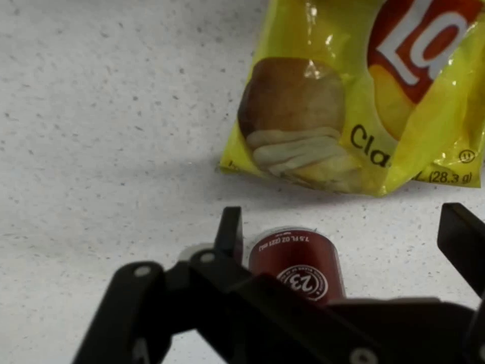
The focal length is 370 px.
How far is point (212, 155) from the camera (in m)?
0.189
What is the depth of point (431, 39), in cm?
10.0
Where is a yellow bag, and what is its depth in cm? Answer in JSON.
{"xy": [365, 106], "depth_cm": 12.4}
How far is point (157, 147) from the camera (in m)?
0.186
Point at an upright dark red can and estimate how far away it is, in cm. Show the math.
Pixel: (293, 265)
Edge pixels: (259, 240), (342, 280)
Size in the image = √((342 - 259)² + (280 - 240)²) = 92 px
True size ≈ 5.4 cm
Distance = focal length · true size / size in the image = 370 · 5.4 / 92 = 21.7 cm
